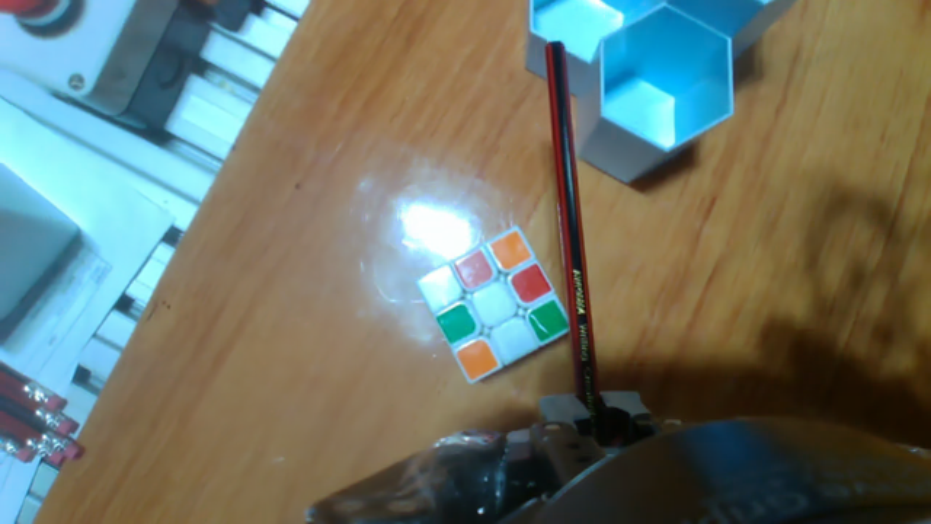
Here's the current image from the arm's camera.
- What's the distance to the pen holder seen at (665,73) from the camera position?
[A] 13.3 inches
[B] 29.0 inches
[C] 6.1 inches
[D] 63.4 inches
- [A]
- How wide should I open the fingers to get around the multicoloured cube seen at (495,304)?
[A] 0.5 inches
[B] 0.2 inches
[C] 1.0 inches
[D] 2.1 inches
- [D]
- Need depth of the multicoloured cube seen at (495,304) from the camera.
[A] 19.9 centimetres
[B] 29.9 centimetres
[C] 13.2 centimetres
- [B]
